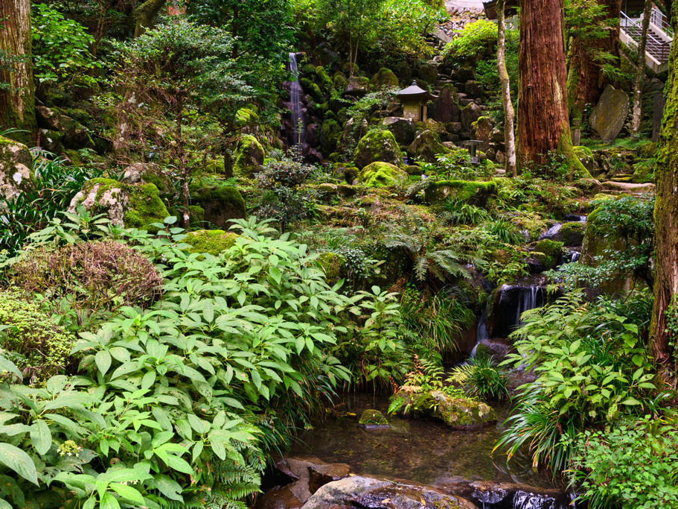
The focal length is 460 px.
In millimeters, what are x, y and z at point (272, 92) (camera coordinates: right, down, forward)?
(-1889, -4573, 13033)

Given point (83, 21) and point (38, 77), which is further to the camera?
point (83, 21)

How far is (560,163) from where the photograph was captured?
11604mm

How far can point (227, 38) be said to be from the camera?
8622 mm

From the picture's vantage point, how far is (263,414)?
4316 millimetres

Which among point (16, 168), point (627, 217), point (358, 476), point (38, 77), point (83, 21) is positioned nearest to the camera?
point (358, 476)

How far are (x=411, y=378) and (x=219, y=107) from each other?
5.62m

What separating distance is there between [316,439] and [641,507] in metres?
2.99

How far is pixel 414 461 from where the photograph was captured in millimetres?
4600

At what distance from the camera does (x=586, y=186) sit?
11376mm

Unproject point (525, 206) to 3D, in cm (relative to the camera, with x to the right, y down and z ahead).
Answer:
(423, -108, 1023)

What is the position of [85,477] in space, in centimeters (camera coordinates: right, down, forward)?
(-129, 114, 238)

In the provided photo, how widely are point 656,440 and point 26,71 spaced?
10963 mm

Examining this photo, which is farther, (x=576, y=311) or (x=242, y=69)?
(x=242, y=69)

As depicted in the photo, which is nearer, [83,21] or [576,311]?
[576,311]

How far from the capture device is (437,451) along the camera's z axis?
4.79 metres

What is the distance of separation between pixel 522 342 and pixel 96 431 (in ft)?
14.4

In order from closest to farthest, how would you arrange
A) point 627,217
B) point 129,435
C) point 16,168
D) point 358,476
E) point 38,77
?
point 129,435
point 358,476
point 627,217
point 16,168
point 38,77

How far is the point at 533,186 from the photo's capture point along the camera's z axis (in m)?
10.7

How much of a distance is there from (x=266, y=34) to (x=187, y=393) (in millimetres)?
9612

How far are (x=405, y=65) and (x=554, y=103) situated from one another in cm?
1129

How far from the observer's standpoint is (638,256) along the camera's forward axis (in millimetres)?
4757

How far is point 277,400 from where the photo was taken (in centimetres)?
466
